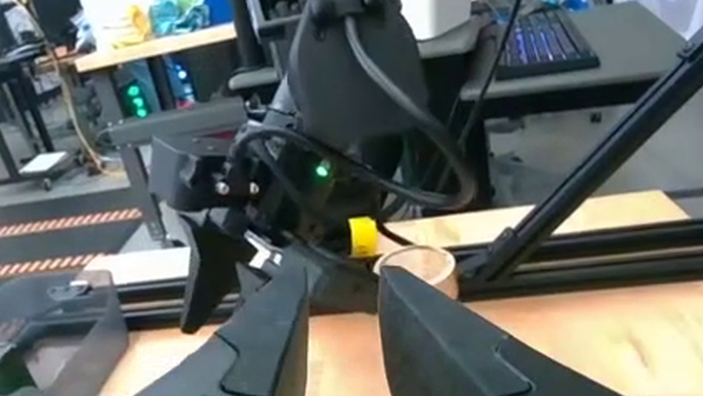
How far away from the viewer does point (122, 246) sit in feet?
8.958

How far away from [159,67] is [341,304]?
2265 millimetres

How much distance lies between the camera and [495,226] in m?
0.645

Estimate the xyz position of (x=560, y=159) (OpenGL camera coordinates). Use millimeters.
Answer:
(997, 185, -2732)

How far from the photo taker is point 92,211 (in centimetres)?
325.5

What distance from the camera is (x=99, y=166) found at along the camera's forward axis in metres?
3.990

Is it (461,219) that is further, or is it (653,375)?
(461,219)

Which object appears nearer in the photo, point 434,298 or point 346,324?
point 434,298

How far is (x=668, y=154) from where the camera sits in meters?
2.624

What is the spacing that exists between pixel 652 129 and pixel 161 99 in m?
2.204

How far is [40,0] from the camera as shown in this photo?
3989 mm

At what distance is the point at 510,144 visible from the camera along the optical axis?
301.6 cm

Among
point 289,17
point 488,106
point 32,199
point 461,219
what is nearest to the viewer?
point 289,17

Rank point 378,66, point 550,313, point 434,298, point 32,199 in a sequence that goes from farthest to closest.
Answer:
point 32,199 → point 550,313 → point 378,66 → point 434,298

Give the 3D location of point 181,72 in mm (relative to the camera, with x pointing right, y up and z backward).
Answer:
(-761, 559, -2352)

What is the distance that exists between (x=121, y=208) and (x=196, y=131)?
1.287m

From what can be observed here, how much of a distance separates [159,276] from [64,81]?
12.863 feet

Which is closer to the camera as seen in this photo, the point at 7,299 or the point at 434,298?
the point at 434,298

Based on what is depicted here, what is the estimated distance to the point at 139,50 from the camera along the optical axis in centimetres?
203.4

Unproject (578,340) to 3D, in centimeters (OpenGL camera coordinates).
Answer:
(18.3, -11.6, -45.9)

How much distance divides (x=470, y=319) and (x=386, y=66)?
180 millimetres

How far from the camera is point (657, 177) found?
2.434m

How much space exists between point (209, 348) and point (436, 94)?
95.8 centimetres
